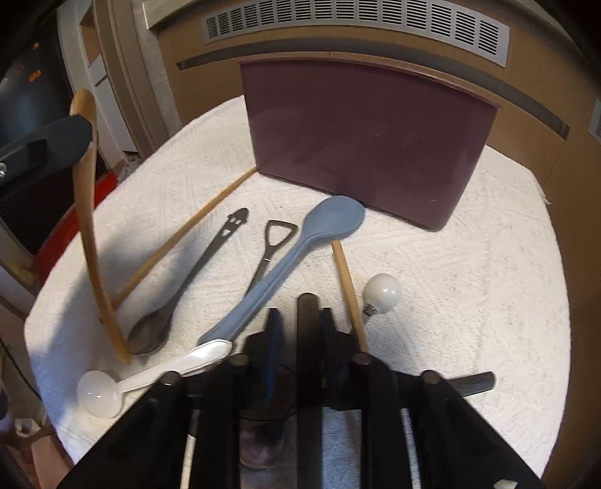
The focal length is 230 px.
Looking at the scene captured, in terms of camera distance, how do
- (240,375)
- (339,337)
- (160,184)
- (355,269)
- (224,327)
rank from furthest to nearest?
(160,184)
(355,269)
(224,327)
(339,337)
(240,375)

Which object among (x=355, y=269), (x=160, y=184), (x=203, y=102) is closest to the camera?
(x=355, y=269)

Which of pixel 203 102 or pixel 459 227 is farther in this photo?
pixel 203 102

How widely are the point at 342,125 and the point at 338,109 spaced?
0.038ft

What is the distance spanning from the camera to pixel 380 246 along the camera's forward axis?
6.04 inches

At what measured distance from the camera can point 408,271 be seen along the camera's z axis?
0.461ft

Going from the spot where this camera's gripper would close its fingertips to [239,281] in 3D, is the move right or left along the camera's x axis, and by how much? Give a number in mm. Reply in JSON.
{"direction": "left", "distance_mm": 40}

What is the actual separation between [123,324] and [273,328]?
123 millimetres

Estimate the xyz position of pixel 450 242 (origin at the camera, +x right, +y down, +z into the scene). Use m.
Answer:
(0.116, -0.010, 0.151)

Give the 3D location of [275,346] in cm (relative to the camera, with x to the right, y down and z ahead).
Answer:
(-1.0, 3.9, 9.4)

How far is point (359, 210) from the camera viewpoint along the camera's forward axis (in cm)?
16.0

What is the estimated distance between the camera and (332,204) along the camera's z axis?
0.158 m

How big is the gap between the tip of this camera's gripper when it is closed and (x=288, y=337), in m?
0.013

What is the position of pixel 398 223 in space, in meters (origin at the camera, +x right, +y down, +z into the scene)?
(0.076, -0.024, 0.164)

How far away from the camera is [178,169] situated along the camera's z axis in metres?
0.236

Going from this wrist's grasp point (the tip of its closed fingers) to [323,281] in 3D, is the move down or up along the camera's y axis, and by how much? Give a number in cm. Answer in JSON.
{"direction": "up", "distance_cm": 2.1}

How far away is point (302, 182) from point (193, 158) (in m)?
0.157

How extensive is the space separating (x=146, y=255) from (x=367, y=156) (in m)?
0.187

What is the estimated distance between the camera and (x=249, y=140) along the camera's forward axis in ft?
0.844

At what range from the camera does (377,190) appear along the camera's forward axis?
0.155 meters

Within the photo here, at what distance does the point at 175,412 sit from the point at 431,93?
176 millimetres

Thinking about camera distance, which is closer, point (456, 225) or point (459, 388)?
point (459, 388)

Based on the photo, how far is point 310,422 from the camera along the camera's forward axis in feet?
0.260

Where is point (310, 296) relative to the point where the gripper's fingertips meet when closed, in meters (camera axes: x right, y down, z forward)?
(0.006, -0.013, 0.000)

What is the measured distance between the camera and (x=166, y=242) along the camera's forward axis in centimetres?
17.1

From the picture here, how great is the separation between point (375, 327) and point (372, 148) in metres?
0.110

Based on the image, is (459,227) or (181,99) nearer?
(459,227)
